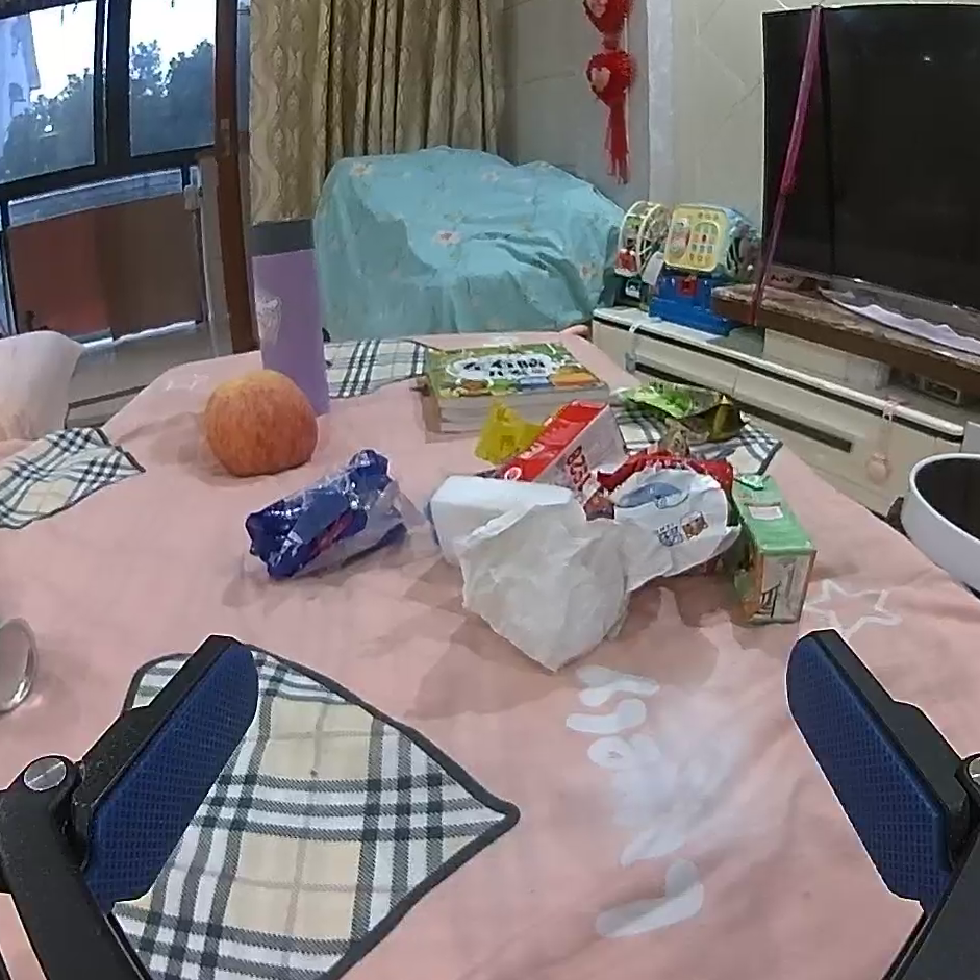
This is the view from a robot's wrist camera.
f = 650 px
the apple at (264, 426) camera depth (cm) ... 48
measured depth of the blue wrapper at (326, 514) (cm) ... 36
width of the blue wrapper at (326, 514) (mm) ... 51
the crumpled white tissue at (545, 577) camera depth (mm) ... 292
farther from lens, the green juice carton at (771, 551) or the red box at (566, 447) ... red box
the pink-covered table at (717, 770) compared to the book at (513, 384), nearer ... pink-covered table
